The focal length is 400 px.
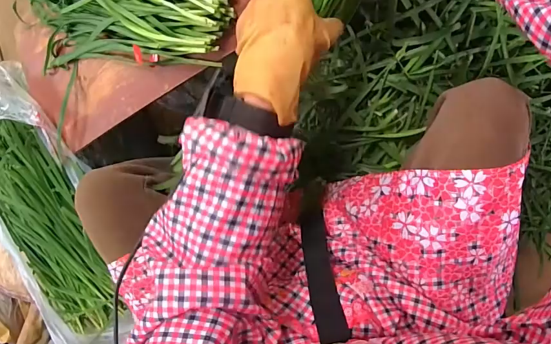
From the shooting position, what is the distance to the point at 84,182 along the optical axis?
479 millimetres

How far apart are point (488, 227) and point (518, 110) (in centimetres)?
11.3

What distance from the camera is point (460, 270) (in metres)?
0.36

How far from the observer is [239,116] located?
0.33 metres

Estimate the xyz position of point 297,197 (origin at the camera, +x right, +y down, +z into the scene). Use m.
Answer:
(0.032, 0.039, 0.597)

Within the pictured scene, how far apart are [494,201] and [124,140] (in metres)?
0.72

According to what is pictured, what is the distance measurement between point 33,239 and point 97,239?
1.339 feet

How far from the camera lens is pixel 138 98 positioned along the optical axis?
1.753ft

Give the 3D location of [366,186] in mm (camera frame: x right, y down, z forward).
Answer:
(105, 18, 458)

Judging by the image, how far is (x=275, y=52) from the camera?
31.9 centimetres

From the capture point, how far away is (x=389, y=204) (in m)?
0.40

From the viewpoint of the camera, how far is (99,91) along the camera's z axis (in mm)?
550

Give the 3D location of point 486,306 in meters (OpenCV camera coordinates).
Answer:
(0.222, 0.157, 0.372)

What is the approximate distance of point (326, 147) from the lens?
613mm

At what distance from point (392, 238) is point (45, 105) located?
0.59 metres

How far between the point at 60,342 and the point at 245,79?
68.3 cm

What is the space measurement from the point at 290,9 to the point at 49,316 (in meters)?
0.77

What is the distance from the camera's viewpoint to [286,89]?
1.024 ft
